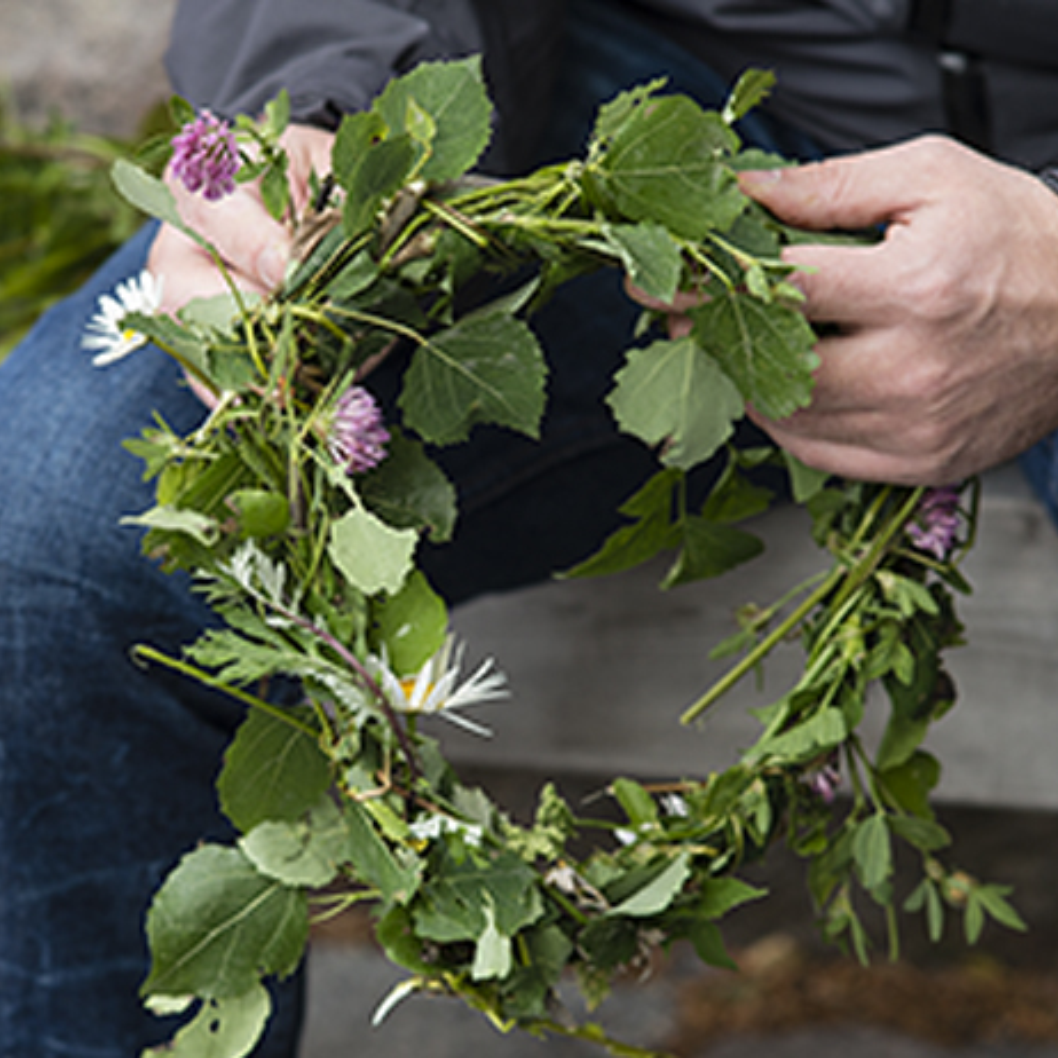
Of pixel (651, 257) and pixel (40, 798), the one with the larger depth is pixel (40, 798).
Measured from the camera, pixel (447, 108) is 24.2in away.
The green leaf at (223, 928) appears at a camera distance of 24.8in.
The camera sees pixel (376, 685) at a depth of 24.2in.
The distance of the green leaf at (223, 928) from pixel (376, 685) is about 3.6in.
